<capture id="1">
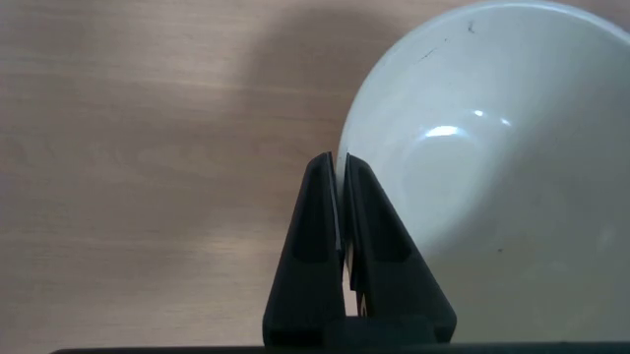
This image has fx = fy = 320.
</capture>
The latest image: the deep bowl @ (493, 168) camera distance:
16.8 centimetres
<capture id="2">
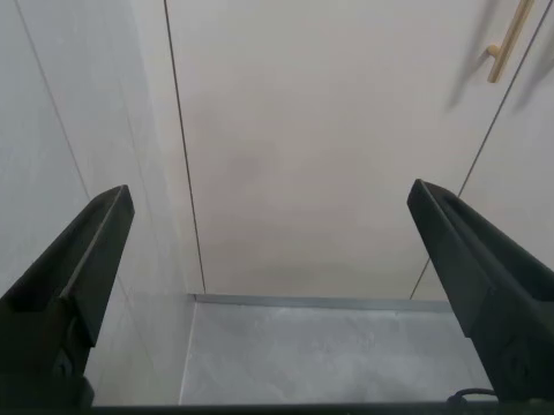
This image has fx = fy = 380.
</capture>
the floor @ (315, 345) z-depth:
77.2 centimetres
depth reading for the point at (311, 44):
49.1 centimetres
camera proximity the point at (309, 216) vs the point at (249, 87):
The point at (249, 87)
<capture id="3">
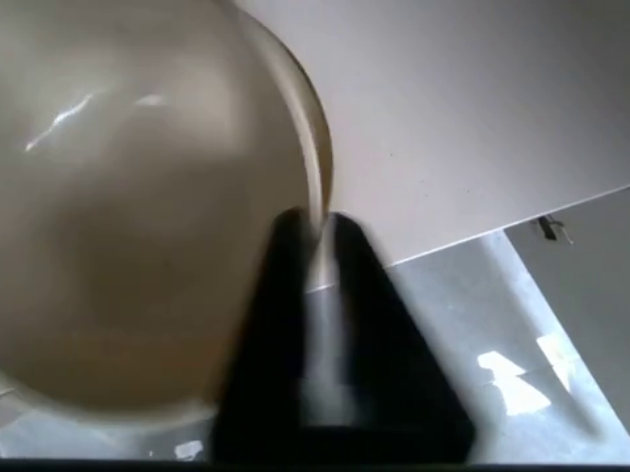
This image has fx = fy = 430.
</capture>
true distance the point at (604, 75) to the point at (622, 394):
40.2 centimetres
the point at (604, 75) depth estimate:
18.3 centimetres
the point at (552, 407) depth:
60.7 centimetres
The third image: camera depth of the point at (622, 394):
45.1 centimetres
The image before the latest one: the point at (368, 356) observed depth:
76.8 centimetres
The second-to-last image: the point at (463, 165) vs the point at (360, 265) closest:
The point at (463, 165)
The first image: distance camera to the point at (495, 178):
16.7 centimetres
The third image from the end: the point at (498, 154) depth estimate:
16.7 centimetres
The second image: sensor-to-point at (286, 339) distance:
77.2 centimetres
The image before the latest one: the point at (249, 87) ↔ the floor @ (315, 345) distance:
52.6 centimetres
